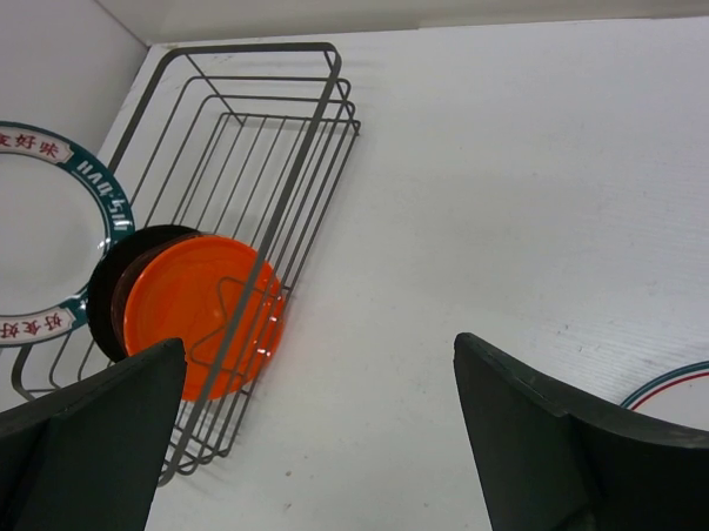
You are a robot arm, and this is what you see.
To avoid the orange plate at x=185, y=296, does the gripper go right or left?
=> Right.
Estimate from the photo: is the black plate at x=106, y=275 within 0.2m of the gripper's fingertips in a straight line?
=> No.
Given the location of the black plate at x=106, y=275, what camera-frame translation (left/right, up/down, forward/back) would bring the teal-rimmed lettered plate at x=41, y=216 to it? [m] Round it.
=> 0.06m right, 0.05m down, 0.00m back.
